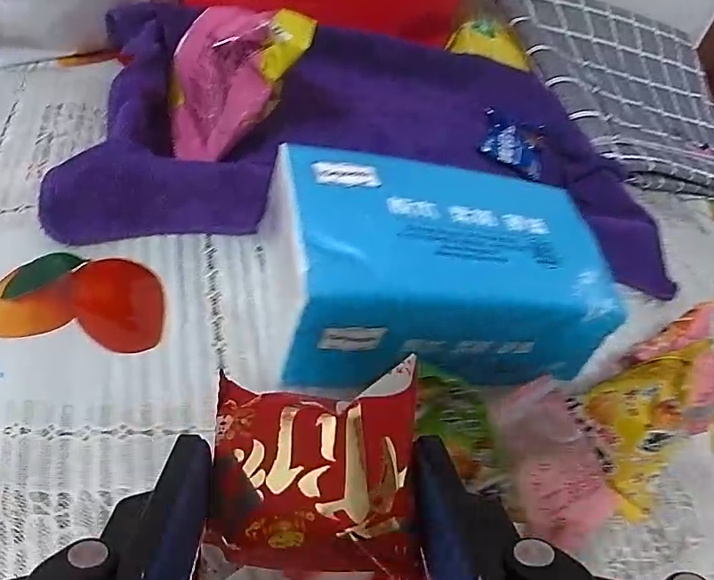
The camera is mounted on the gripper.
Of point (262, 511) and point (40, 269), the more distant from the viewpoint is point (40, 269).
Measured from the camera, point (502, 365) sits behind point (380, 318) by forty millimetres.
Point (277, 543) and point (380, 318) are one hundred ten millimetres apart.
